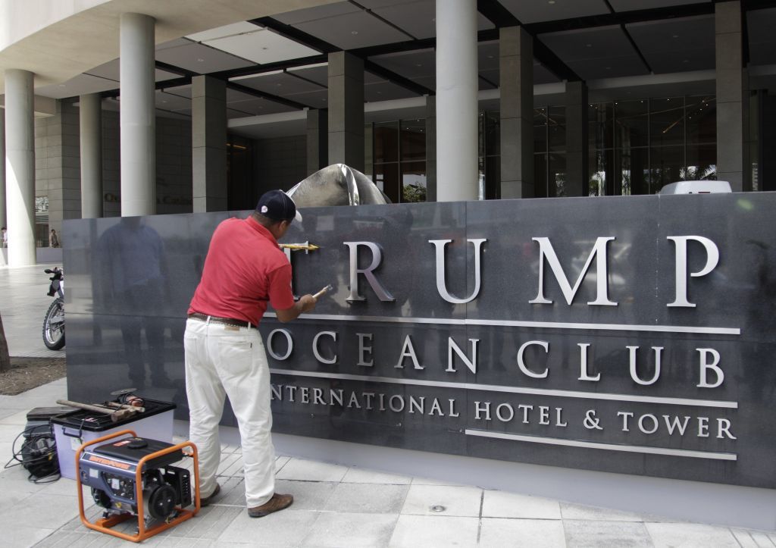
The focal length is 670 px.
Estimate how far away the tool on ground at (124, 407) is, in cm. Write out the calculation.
Opposite edges: (107, 405), (144, 411)
Actual size ≈ 28.4 cm
Apparent size = √((144 - 107)² + (411 - 405)²) = 37 px
Depth = focal length · actual size / apparent size = 670 · 28.4 / 37 = 514.3 cm
